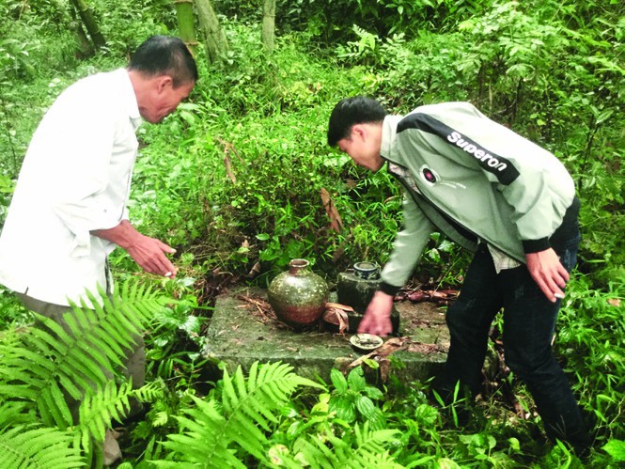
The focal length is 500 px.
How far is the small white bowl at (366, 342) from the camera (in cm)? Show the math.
Opposite edges: (349, 338), (381, 346)
Physical size ≈ 21.1 cm
Size in pixels = √((381 - 349)² + (346 - 338)²) = 33 px
Depth = focal length × physical size / size in pixels = 500 × 21.1 / 33 = 319.7 cm
